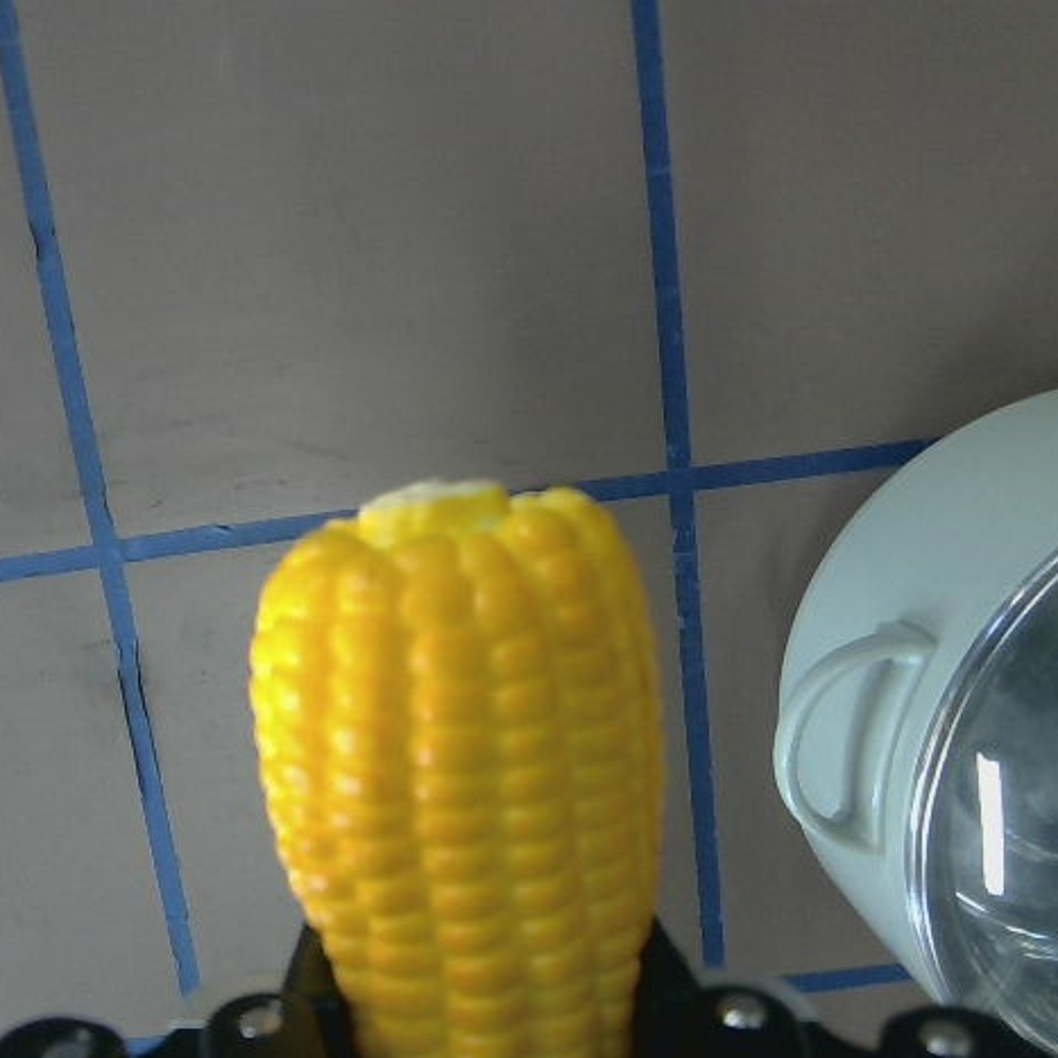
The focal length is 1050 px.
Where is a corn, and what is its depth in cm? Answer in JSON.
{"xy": [461, 753], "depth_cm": 10.9}
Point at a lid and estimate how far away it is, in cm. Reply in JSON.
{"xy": [1009, 809], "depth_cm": 39.5}
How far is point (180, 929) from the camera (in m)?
0.480
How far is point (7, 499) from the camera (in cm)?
43.7
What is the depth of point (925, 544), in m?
0.346
